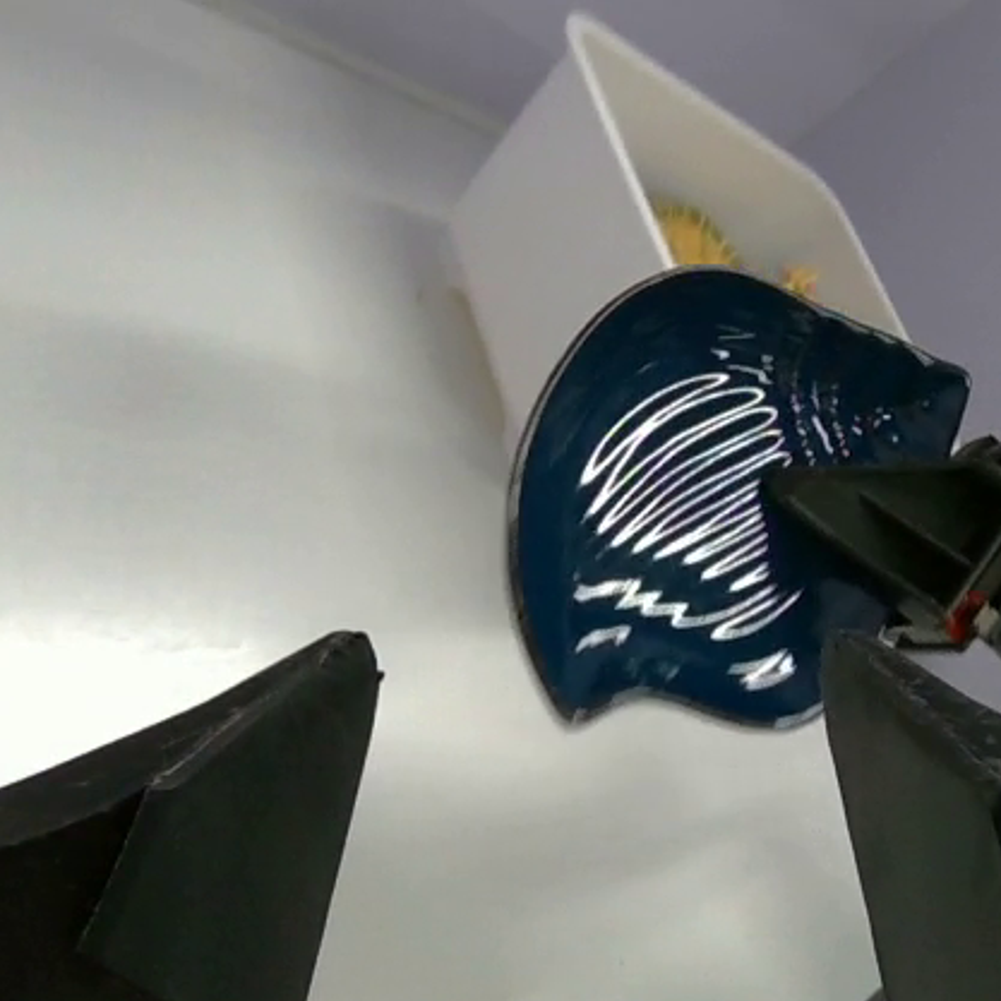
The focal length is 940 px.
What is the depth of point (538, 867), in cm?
45.5
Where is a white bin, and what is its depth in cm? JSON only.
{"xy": [558, 234], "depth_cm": 53.2}
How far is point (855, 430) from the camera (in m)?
0.347
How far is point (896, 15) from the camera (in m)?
0.821
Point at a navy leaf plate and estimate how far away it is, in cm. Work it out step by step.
Pixel: (658, 586)
Endpoints: (642, 695), (792, 295)
Size in the image = √((792 - 642)² + (695 - 295)²) = 427 px
Actual size ≈ 14.6 cm
Distance = focal length × actual size / size in the image = 940 × 14.6 / 427 = 32.1 cm
